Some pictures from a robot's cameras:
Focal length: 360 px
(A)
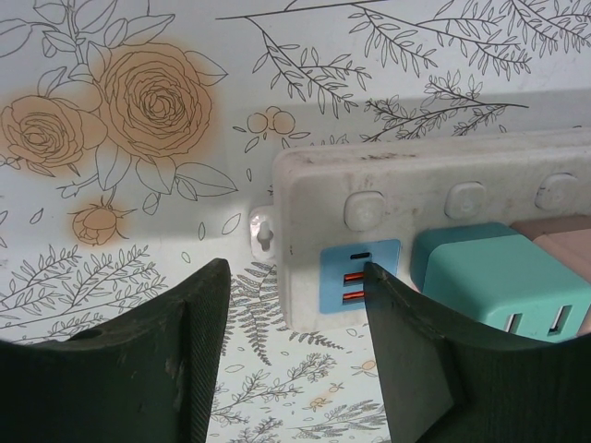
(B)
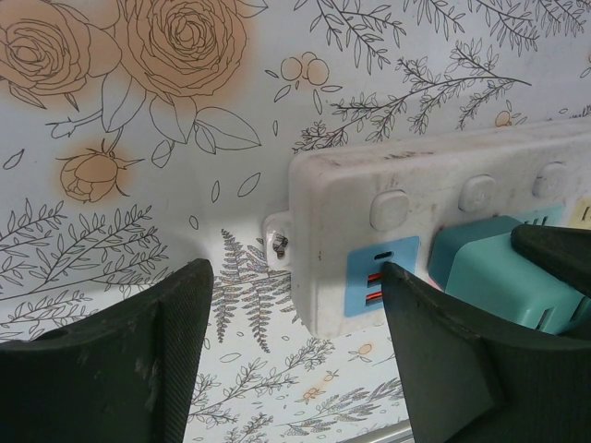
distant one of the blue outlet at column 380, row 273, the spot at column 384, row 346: the spot at column 384, row 346
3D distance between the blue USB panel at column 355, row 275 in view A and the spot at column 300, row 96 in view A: 7.6 centimetres
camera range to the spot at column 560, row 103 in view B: 18.5 centimetres
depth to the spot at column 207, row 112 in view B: 12.8 centimetres
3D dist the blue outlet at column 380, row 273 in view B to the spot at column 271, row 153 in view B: 6.6 centimetres
